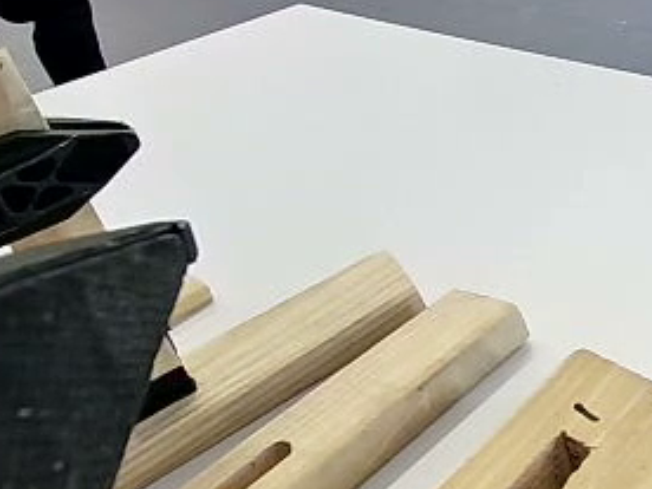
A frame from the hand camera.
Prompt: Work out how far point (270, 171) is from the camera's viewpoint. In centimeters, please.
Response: 50.8 centimeters

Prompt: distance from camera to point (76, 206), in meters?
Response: 0.256 meters

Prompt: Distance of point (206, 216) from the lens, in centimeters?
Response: 47.9 centimeters

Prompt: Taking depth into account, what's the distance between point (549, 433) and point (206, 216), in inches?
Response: 12.0 inches

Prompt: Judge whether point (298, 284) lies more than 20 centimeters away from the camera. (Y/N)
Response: Y

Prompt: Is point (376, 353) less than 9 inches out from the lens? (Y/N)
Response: N

